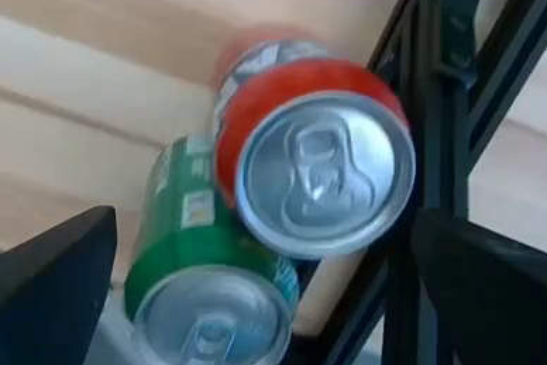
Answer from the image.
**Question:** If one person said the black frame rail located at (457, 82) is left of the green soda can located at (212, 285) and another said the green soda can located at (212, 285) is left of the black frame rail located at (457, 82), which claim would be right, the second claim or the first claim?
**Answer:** the second claim

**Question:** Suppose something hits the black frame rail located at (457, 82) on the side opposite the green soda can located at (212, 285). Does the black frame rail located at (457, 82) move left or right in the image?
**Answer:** left

